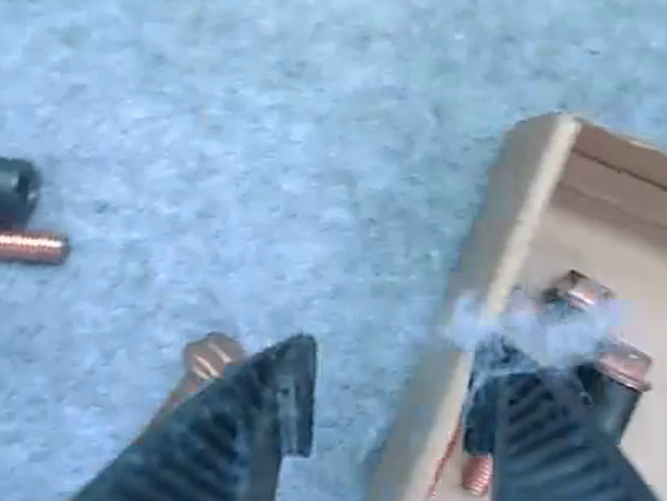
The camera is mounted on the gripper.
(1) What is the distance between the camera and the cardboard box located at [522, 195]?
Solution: 18.0cm
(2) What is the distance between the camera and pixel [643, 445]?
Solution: 23.3cm
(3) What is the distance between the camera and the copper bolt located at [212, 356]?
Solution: 22.1cm
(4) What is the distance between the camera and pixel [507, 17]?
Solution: 22.0cm
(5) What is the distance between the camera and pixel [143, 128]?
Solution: 22.6cm
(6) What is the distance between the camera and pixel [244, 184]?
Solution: 22.7cm
